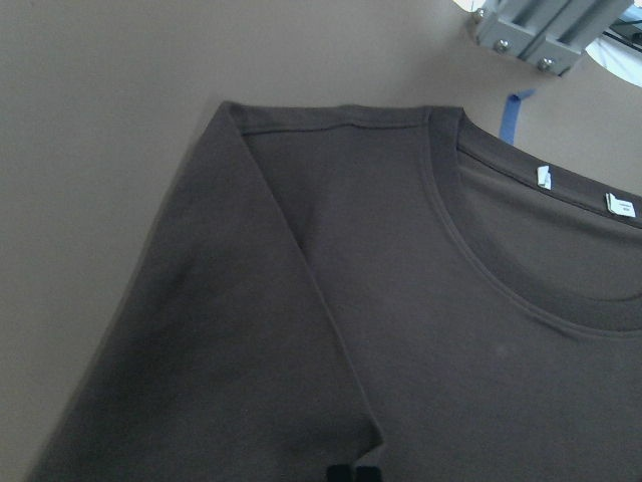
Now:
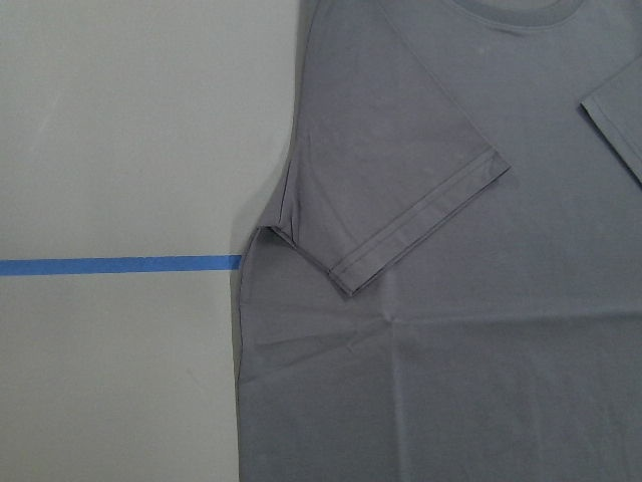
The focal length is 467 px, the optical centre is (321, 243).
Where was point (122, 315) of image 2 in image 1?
out of view
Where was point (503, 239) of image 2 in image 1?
out of view
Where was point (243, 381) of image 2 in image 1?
out of view
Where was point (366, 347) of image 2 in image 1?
out of view
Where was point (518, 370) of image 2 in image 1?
out of view
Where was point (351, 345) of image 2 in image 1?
out of view
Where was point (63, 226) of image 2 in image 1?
out of view
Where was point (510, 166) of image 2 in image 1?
out of view
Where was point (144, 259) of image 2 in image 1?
out of view
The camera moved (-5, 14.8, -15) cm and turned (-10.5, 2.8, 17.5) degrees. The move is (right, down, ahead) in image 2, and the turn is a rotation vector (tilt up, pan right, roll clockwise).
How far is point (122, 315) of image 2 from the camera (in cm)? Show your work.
In image 1: out of view, so can't triangulate
Estimated depth ≈ 29.8 cm
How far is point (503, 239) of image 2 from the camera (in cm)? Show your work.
In image 1: out of view, so can't triangulate
Estimated depth ≈ 36.0 cm
